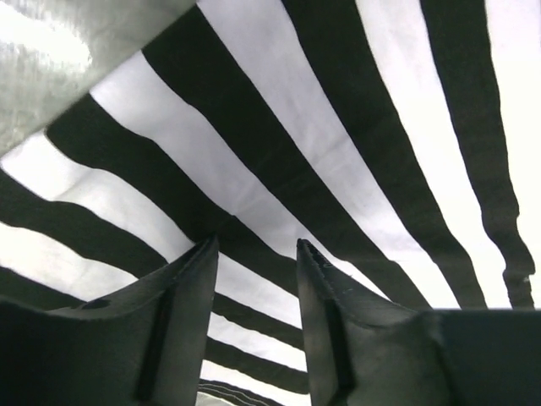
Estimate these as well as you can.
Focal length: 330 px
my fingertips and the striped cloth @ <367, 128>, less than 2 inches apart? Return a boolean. False
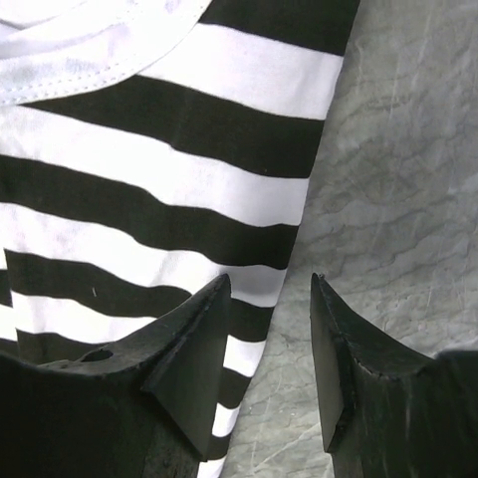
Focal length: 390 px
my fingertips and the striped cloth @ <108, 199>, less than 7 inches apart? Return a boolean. True
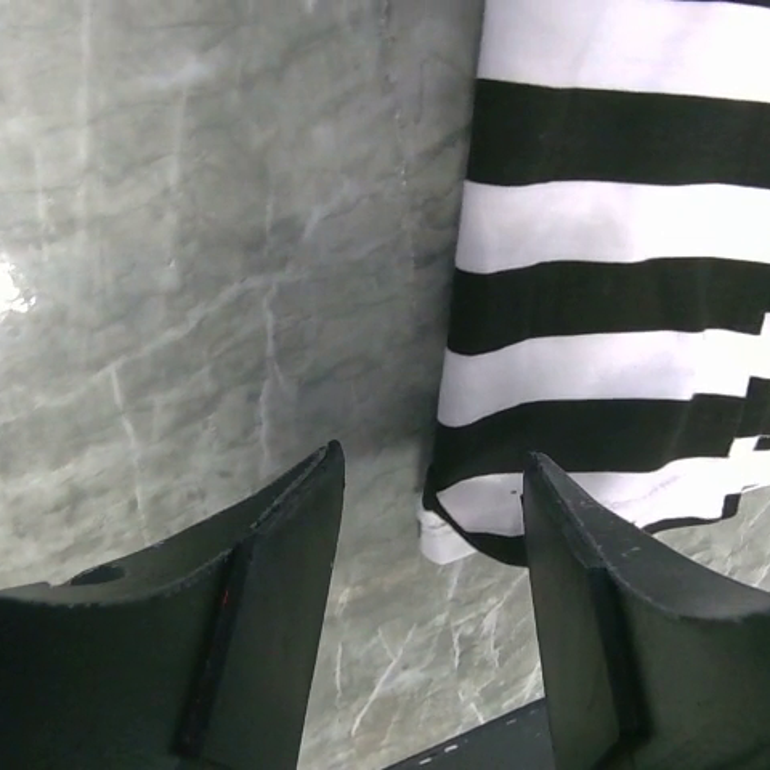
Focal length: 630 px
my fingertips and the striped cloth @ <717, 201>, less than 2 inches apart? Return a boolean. False
